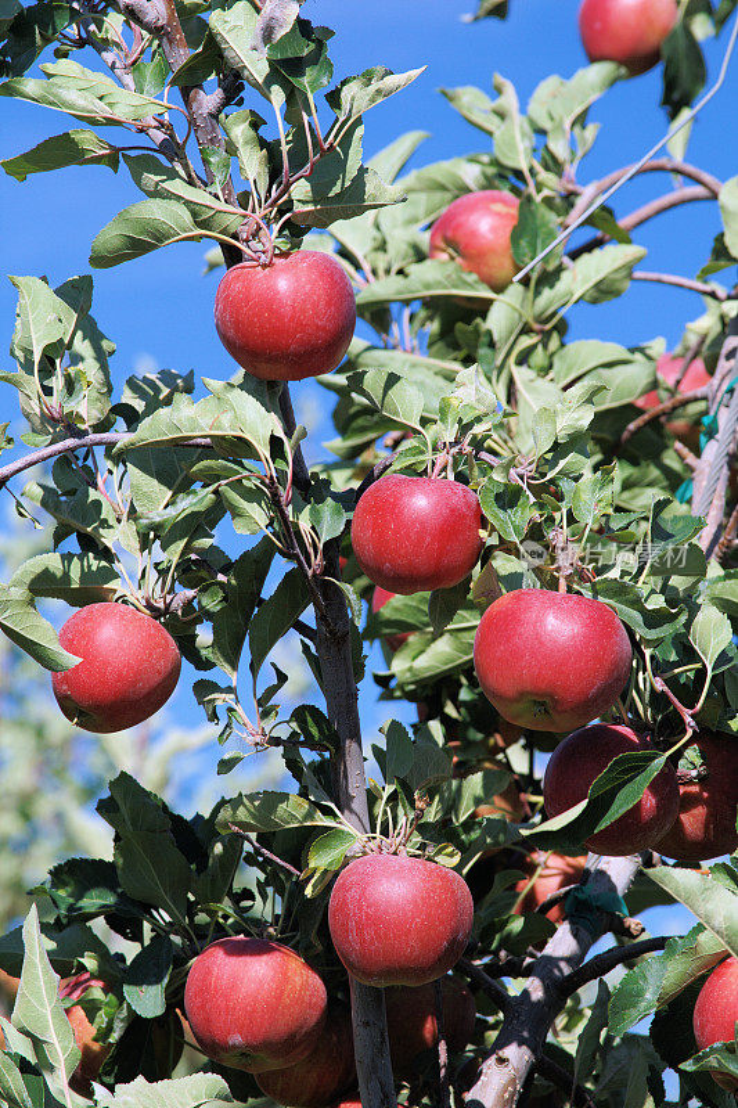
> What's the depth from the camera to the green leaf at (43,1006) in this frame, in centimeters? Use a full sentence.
Looking through the camera, the green leaf at (43,1006) is about 83.5 cm away.
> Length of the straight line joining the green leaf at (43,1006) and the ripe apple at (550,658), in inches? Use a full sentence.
The distance separating the green leaf at (43,1006) and the ripe apple at (550,658) is roughly 11.7 in.
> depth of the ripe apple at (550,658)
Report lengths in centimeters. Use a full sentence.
The range from the camera to the ripe apple at (550,658) is 81.8 cm.
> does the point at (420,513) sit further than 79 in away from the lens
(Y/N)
N
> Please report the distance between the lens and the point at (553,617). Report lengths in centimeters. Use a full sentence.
The range from the camera to the point at (553,617) is 82.8 cm.
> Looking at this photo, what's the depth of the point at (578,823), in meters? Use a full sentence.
The point at (578,823) lies at roughly 0.817 m from the camera.
